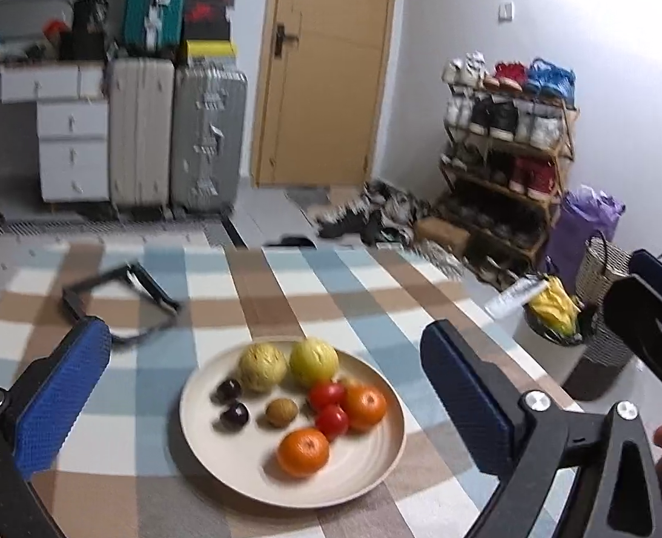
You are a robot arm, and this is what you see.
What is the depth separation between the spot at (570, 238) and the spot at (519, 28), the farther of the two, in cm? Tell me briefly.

Approximately 39 cm.

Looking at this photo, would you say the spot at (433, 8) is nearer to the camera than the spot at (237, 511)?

no

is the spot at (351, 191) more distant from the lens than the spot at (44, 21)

yes

